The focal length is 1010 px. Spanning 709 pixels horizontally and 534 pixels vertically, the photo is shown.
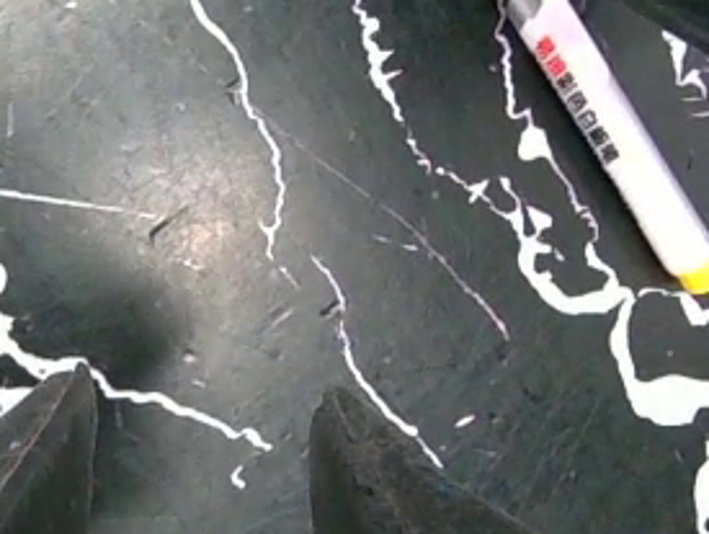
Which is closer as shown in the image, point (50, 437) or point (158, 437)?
point (50, 437)

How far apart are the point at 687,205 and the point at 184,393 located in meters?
0.11

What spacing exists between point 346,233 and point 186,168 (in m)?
0.03

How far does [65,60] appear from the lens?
165 mm

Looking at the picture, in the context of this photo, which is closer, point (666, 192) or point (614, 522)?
point (666, 192)

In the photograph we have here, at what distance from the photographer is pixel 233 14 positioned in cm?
17.6

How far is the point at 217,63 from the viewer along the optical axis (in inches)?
6.94

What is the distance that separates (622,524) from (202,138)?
0.432 feet

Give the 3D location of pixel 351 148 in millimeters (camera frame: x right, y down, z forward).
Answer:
(-1, -22, 191)

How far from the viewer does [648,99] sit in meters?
0.22

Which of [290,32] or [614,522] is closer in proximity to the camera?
[290,32]

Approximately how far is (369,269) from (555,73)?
0.168 feet

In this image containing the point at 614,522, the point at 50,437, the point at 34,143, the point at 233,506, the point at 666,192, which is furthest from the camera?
the point at 614,522

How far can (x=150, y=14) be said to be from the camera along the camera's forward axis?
170 mm

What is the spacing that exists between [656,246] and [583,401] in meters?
0.04

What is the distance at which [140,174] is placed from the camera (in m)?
0.17

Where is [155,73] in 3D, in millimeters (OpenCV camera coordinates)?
(-34, -33, 172)

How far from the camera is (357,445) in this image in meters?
0.12

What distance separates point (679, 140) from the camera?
224mm

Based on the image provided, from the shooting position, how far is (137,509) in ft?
0.60

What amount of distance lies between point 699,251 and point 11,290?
14.0 centimetres

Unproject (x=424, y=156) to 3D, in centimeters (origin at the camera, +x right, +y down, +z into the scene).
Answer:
(1.3, -2.1, 19.8)

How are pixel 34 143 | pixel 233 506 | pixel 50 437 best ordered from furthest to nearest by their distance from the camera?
1. pixel 233 506
2. pixel 34 143
3. pixel 50 437
